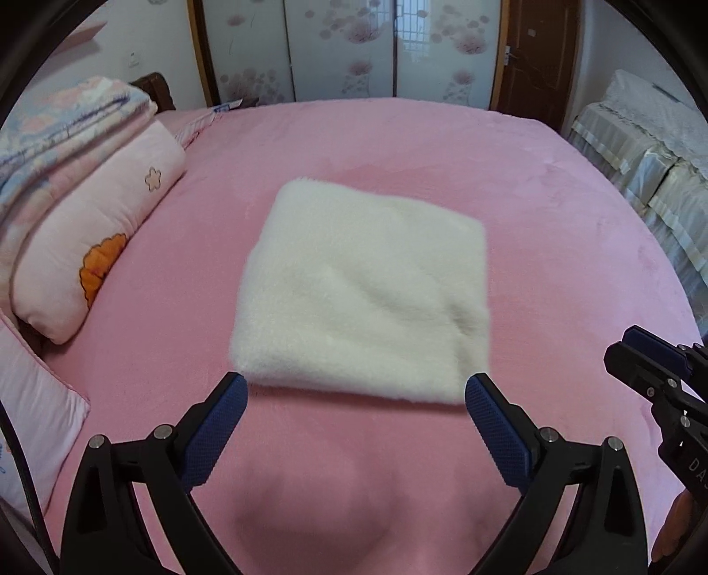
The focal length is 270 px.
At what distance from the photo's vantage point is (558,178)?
562mm

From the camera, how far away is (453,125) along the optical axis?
769 millimetres

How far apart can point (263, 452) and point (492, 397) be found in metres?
0.22

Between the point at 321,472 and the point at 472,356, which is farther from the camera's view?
the point at 472,356

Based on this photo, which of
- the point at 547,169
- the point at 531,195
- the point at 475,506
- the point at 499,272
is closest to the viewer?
the point at 475,506

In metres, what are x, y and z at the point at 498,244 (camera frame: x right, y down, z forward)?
(0.233, -0.091, 0.388)

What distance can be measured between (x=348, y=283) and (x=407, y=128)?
0.72 m

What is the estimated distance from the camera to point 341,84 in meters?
1.34

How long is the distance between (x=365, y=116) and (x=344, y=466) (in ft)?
3.33

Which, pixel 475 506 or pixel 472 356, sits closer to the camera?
pixel 475 506

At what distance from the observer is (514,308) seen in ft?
1.03

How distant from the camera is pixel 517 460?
62 mm

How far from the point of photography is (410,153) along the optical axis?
0.60m

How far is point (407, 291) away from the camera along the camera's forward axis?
0.903 feet

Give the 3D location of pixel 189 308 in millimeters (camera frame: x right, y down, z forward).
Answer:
(-232, 10, 339)

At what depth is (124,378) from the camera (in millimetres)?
269

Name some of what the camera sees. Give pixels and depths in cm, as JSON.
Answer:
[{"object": "pink bed", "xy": [553, 248], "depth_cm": 38.2}]

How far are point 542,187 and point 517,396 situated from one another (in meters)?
0.56
